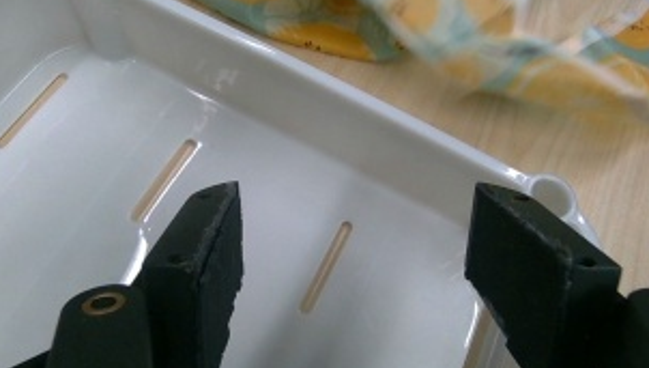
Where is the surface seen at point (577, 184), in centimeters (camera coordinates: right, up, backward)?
(9.9, 0.0, -18.5)

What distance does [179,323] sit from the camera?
71mm

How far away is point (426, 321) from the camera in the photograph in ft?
0.513

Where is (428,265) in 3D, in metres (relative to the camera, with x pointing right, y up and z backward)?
(0.036, -0.029, -0.164)

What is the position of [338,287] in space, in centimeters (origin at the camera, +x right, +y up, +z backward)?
(0.5, -3.5, -15.7)

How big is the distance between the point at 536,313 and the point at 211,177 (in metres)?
0.119

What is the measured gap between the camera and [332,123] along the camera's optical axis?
0.158 metres

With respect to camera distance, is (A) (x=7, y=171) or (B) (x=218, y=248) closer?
(B) (x=218, y=248)

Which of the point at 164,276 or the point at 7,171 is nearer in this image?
the point at 164,276

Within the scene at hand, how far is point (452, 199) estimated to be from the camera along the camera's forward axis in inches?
6.32

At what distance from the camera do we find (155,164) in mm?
166

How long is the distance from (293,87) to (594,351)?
11.1 centimetres

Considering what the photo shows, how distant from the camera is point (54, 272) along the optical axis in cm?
14.7

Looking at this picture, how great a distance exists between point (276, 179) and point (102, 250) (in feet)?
0.207

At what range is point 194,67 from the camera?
0.169 metres

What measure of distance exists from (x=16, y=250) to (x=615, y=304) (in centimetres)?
16.4

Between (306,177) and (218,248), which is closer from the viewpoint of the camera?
(218,248)

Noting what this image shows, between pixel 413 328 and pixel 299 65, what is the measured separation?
0.093m

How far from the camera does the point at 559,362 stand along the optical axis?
0.075 m

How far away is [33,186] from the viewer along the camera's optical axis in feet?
0.516

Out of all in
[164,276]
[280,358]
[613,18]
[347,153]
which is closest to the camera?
[164,276]

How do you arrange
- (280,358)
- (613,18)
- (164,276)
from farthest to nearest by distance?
(613,18) > (280,358) > (164,276)

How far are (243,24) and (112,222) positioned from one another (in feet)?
0.311
